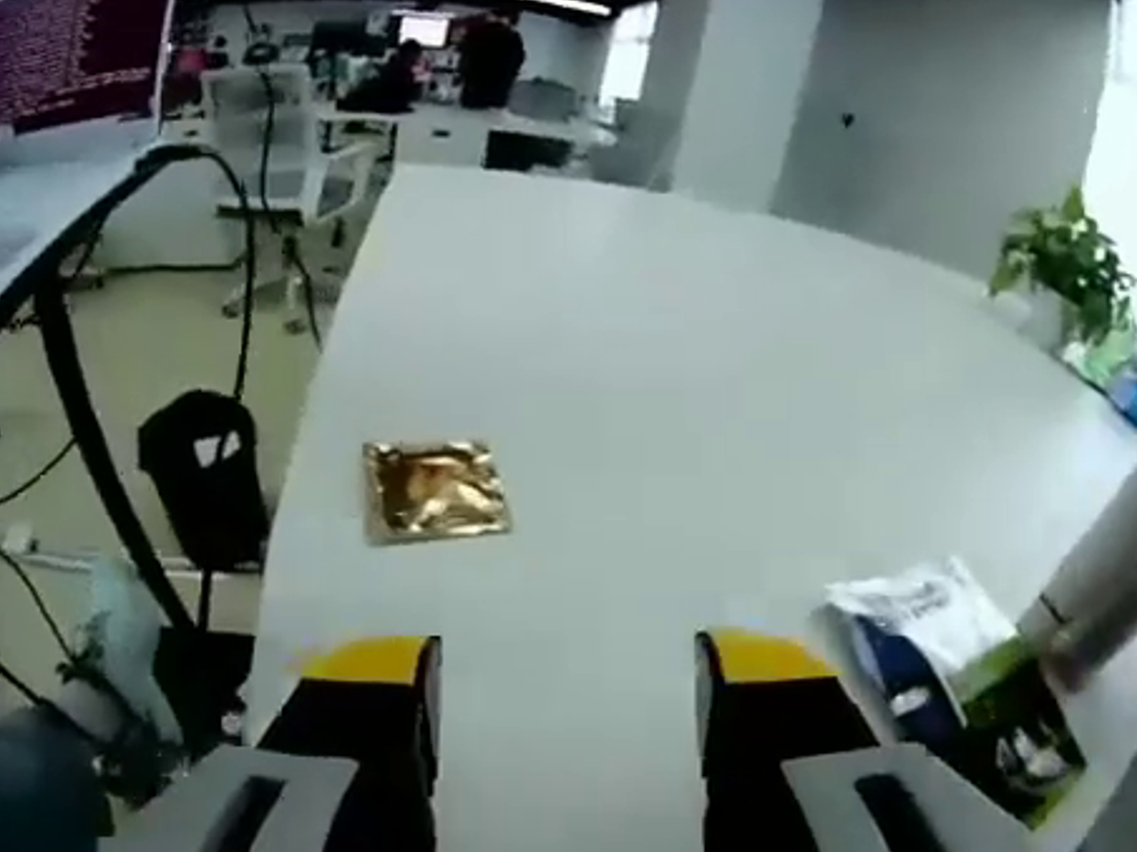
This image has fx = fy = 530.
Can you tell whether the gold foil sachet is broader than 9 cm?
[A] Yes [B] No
B

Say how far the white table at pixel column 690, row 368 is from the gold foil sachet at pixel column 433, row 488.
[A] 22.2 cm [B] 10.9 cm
A

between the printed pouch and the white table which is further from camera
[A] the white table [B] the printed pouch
A

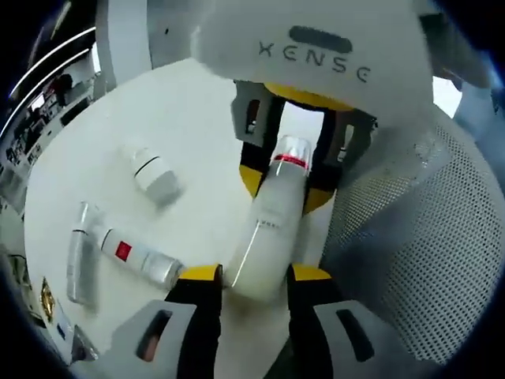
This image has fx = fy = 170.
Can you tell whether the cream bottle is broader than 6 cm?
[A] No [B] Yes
A

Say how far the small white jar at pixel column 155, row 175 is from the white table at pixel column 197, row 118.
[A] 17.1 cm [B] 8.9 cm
A

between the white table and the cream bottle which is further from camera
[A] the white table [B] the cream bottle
A

